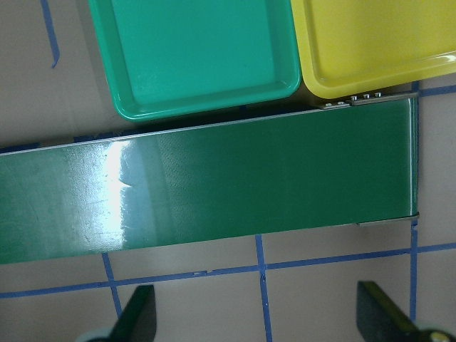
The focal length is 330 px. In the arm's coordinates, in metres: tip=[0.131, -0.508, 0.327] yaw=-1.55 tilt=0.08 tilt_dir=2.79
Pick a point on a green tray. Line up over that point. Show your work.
Green tray: at (333, 167)
Spot straight below the gripper: (245, 177)
Error right in the image ~ 0.109 m
Error up in the image ~ 0.012 m
Image right, in the arm's axes = (cos(yaw), sin(yaw)) = (cos(-1.55), sin(-1.55)) = (0.021, -1.000)
Image up, in the arm's axes = (-sin(yaw), cos(yaw)) = (1.000, 0.021)
Move = error right * image right + error up * image up = 0.109 * (0.021, -1.000) + 0.012 * (1.000, 0.021) = (0.014, -0.109) m
New position = tip + move = (0.131, -0.508) + (0.014, -0.109) = (0.145, -0.617) m
Length of the move = sqrt(0.014**2 + (-0.109)**2) = 0.110 m
Lined up before moving (within 0.02 m)? 0.110 >= 0.02, so no
